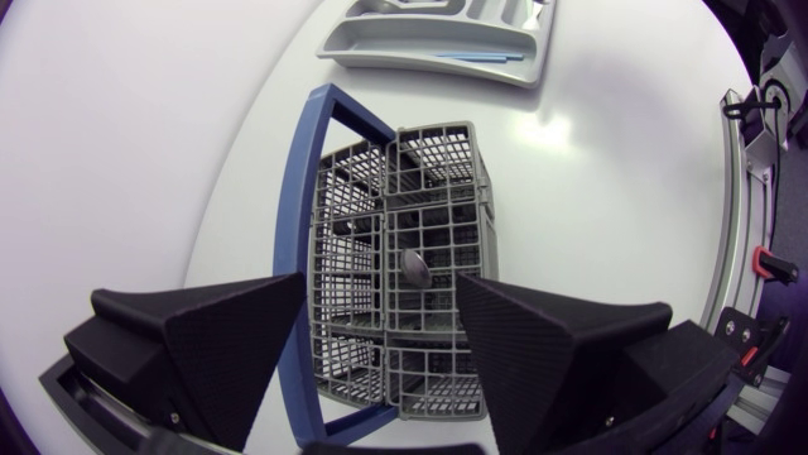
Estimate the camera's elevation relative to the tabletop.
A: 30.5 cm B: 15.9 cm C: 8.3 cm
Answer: A
